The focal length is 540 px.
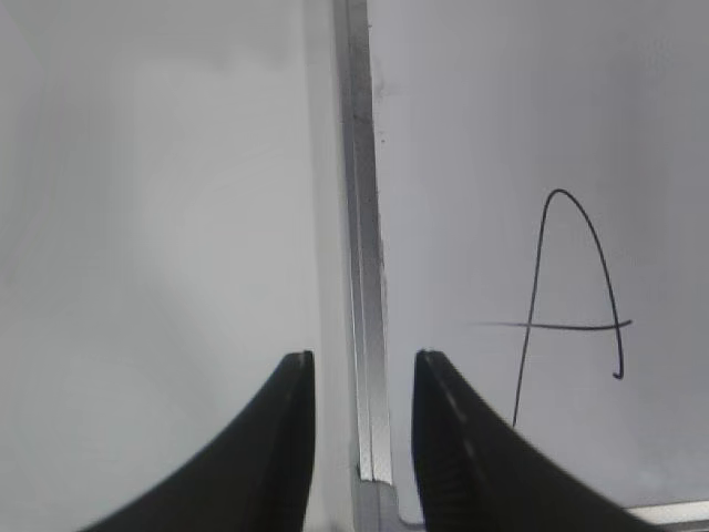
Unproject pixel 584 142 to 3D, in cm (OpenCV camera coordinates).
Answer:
(12.5, -5.7, 29.8)

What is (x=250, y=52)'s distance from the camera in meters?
0.286

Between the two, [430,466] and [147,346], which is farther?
[147,346]

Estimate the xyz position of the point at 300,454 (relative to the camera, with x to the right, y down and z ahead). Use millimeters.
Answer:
(-10, 37, 97)

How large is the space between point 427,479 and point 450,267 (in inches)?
7.72

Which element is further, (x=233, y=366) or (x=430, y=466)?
(x=233, y=366)

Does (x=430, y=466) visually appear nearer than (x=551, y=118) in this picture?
Yes

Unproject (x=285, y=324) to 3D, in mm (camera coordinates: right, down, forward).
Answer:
(-36, 40, 285)

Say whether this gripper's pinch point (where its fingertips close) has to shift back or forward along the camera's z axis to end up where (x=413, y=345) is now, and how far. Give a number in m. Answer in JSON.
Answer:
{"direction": "forward", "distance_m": 0.169}

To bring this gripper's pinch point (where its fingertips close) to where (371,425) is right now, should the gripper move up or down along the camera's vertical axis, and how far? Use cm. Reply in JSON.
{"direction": "down", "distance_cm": 6.1}

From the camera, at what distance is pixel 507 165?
0.295 metres

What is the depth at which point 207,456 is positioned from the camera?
3.07 inches

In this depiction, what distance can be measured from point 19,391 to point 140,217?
10.5 cm

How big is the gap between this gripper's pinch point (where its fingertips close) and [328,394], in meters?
0.172

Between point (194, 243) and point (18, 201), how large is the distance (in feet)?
0.290

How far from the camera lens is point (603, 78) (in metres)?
0.300

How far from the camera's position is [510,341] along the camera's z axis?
0.294 m

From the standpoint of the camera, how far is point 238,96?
285mm

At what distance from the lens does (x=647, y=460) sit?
0.980 ft

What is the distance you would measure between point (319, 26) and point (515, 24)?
0.347 feet

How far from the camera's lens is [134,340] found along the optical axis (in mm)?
279

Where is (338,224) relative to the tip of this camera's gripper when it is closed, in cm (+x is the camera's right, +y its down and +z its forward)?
(-1.1, -4.4, 16.7)

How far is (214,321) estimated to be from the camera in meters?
0.282

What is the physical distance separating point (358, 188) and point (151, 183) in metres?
0.107

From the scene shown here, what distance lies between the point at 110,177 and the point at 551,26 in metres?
0.247
